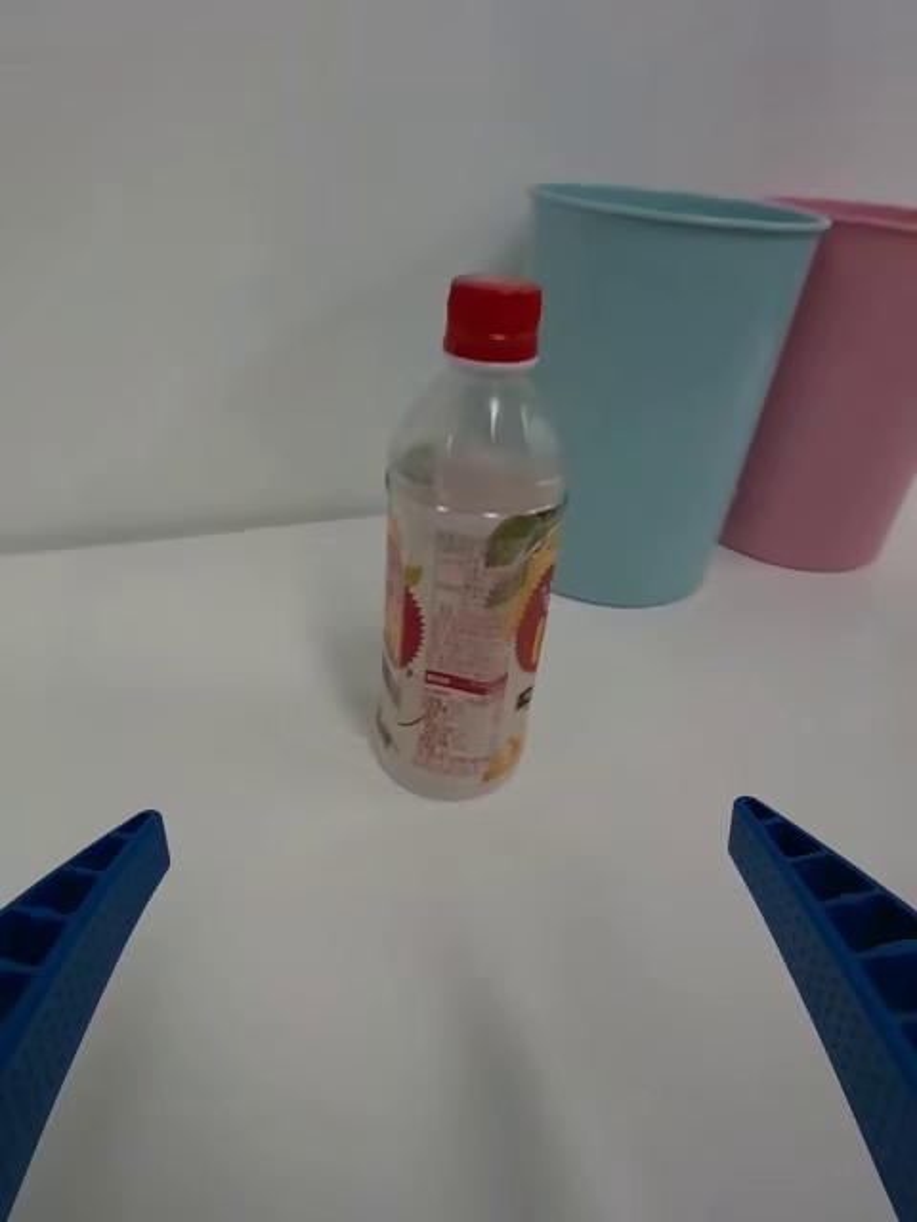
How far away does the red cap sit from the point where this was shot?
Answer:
Estimated at 23.7 centimeters.
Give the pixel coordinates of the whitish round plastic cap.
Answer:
I can't see the whitish round plastic cap here.
